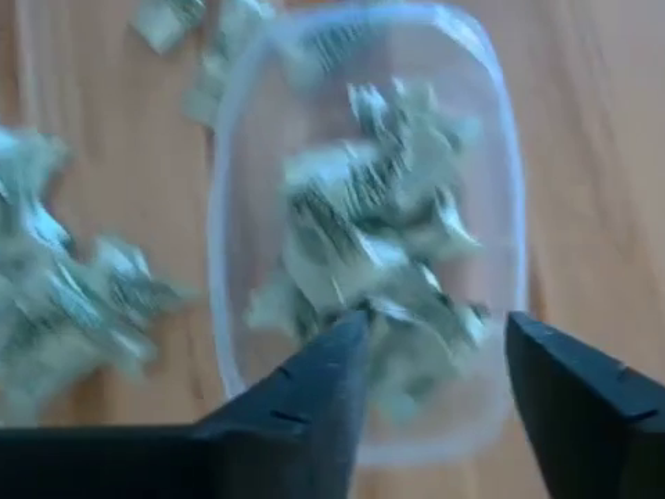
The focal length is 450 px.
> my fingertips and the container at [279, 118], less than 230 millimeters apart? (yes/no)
yes
